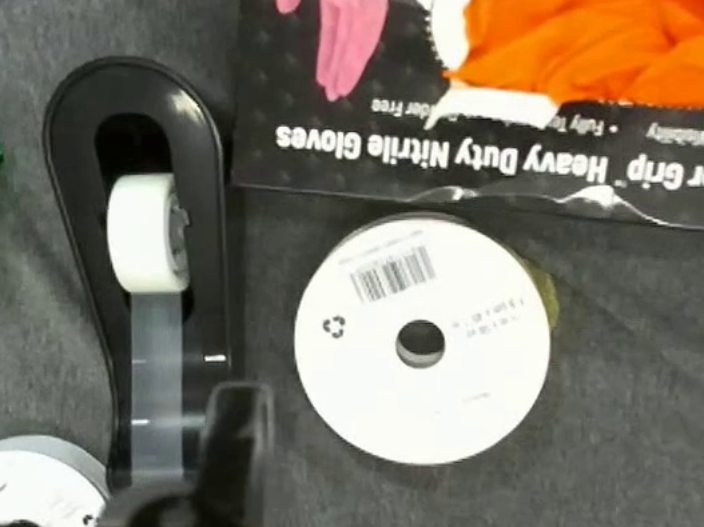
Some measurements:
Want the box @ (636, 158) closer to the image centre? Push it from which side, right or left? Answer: Right
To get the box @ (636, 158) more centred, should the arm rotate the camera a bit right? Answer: Yes
